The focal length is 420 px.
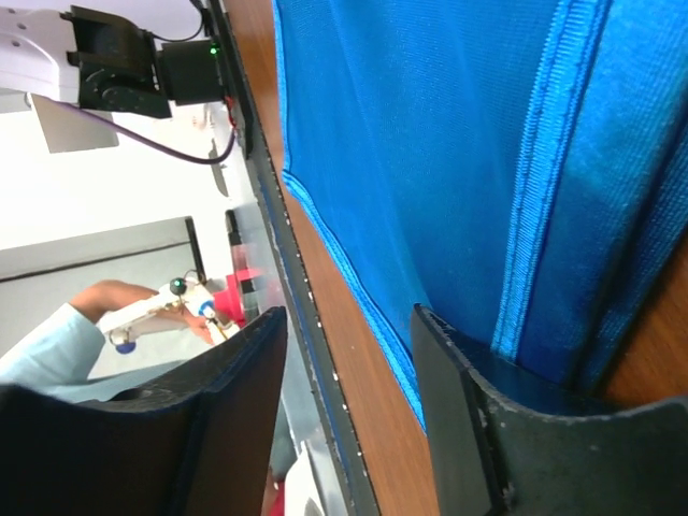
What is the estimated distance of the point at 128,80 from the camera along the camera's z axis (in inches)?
15.59

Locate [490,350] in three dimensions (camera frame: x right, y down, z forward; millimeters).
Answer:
(36, 22, 110)

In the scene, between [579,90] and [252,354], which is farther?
[252,354]

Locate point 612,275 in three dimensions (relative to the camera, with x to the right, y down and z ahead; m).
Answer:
(0.043, 0.002, 0.070)

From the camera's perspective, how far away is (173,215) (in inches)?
90.37

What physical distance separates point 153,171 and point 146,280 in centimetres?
70.6

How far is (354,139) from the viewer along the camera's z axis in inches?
6.73

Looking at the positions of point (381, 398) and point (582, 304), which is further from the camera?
point (381, 398)

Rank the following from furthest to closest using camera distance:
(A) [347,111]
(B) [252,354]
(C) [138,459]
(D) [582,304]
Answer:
(A) [347,111] > (B) [252,354] > (D) [582,304] > (C) [138,459]

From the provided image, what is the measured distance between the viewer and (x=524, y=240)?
0.272 ft

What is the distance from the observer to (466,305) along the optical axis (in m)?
0.118

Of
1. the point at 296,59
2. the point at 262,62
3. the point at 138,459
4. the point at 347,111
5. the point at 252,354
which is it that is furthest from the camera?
the point at 262,62

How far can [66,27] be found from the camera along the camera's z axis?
37.0cm

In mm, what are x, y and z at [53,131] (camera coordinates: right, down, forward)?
(-749, -333, 1045)

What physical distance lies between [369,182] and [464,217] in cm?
6.5

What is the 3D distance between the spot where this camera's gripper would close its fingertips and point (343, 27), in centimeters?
10.5

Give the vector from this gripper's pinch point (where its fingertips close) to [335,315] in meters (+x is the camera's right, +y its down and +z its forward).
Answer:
(-0.010, 0.016, 0.134)

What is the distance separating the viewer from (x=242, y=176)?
587mm

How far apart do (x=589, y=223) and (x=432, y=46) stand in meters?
0.062

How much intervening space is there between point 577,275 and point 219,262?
2504 mm

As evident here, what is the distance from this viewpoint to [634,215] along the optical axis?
6.3cm

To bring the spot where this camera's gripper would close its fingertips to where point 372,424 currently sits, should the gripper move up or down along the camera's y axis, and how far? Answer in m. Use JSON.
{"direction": "down", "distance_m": 0.080}

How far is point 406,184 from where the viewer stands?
0.450 ft

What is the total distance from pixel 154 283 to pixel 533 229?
8.631ft

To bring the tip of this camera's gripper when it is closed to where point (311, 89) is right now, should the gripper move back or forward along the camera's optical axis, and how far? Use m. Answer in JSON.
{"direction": "forward", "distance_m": 0.060}

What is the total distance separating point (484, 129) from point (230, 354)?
0.254ft

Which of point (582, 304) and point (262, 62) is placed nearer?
point (582, 304)
